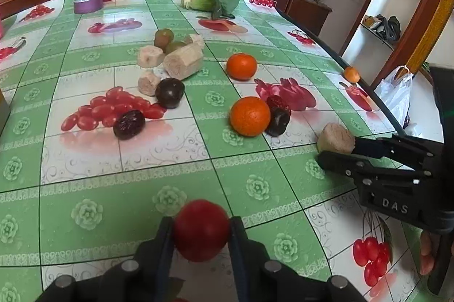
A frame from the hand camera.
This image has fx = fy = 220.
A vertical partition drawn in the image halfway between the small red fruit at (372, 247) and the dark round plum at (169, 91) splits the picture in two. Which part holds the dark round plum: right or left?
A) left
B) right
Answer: A) left
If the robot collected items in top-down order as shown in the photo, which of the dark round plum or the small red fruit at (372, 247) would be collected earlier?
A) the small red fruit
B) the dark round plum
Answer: B) the dark round plum
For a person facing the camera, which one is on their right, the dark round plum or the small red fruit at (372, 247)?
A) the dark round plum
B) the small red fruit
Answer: A) the dark round plum
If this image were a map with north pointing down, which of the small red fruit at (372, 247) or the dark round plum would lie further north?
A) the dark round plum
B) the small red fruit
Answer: B) the small red fruit
